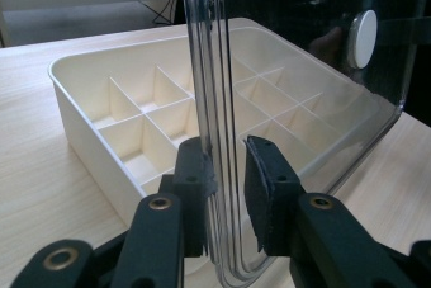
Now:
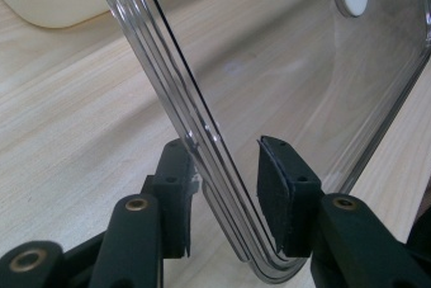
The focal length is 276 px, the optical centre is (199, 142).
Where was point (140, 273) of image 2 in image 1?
on the gripper
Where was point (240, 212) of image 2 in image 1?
moved
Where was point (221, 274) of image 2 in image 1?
out of view
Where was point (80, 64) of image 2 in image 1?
out of view
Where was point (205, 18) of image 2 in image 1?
hidden
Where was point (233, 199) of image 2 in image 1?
moved
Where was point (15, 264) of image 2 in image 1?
on the gripper
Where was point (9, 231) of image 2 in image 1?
out of view
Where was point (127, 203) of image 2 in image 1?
on the gripper
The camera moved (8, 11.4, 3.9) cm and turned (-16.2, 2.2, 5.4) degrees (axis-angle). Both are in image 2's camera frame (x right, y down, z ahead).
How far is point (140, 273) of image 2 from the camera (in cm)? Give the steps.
Match in image 1: it moves with the camera, so can't triangulate
Depth ≈ 5.0 cm
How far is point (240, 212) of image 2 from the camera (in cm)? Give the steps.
Match in image 1: it moved, so can't triangulate
Depth ≈ 9.5 cm
